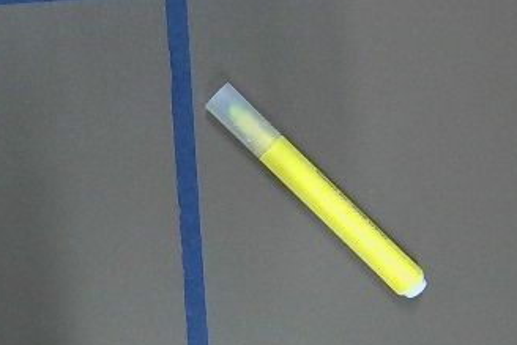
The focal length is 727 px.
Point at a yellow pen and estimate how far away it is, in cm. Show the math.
Location: (315, 189)
Edges: (214, 94), (421, 292)
Apparent size = sqrt((421 - 214)^2 + (292 - 94)^2) = 286 px
Actual size: about 13.4 cm
Depth = focal length * actual size / apparent size = 727 * 13.4 / 286 = 34.1 cm
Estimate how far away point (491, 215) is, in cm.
34.9
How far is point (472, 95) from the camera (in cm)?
34.6
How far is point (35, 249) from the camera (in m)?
0.35
